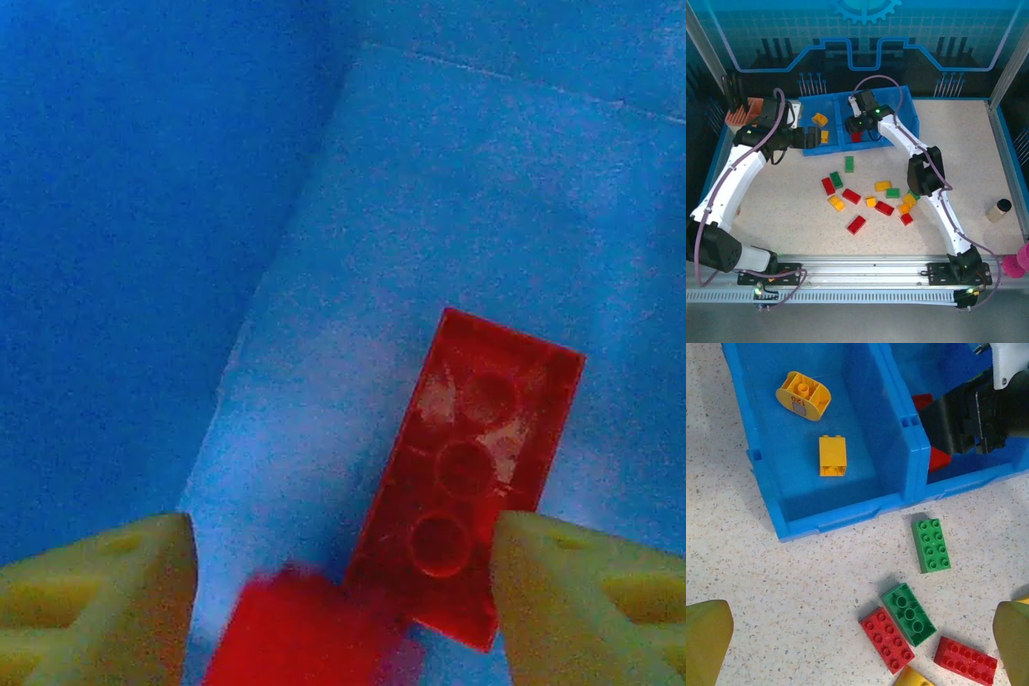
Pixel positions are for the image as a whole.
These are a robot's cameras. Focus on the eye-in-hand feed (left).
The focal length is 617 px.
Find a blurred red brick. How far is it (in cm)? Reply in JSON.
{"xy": [300, 636], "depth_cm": 11.3}
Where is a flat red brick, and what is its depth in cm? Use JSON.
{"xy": [465, 474], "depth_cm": 12.7}
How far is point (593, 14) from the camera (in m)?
0.144
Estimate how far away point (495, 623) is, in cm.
12.0
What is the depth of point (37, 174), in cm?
8.4
